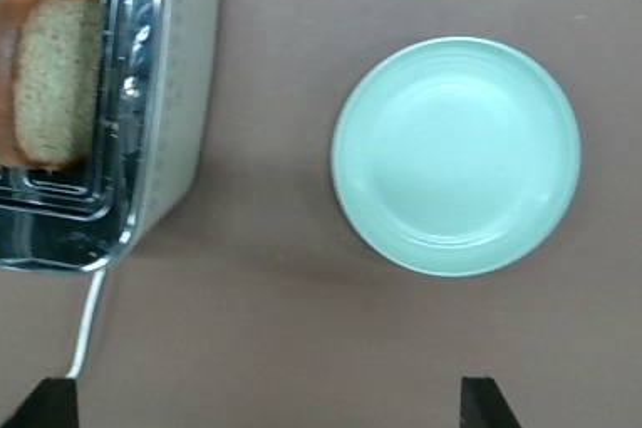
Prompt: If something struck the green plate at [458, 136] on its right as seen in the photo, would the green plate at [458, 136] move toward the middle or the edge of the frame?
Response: The middle.

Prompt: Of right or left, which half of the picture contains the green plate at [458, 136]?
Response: Right.

